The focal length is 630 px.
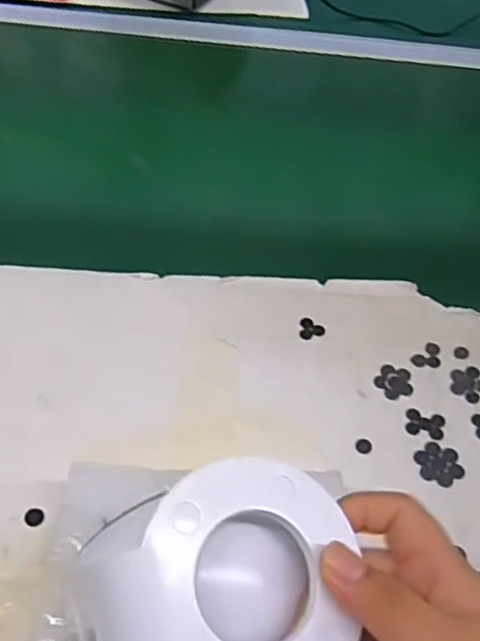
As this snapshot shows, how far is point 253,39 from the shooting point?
805mm

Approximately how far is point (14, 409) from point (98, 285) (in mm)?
108

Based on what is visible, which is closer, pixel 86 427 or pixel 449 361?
pixel 86 427

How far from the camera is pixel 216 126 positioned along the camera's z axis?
51.86 inches

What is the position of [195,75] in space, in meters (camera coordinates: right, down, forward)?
(-0.088, -0.489, 1.272)

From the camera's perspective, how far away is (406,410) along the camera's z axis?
0.418 meters

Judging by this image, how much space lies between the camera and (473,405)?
0.423 meters

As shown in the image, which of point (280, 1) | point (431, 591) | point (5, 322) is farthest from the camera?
point (280, 1)

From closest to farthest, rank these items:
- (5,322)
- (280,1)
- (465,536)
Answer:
(465,536)
(5,322)
(280,1)

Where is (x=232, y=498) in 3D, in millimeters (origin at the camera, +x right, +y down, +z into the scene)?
(-3, 65, 228)

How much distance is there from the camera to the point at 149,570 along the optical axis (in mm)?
211

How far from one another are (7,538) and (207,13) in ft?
2.133

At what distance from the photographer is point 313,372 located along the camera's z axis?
1.422ft

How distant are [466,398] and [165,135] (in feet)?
3.460

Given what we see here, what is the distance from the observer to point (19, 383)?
0.401 meters

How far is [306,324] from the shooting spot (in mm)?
453

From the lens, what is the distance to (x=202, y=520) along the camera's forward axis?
22.2 cm

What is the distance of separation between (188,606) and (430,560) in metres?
0.090

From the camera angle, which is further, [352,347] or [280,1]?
[280,1]

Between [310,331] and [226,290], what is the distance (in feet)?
0.227

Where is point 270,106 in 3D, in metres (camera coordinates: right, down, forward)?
(0.062, -0.427, 1.275)

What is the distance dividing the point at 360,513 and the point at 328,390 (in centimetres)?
18.0
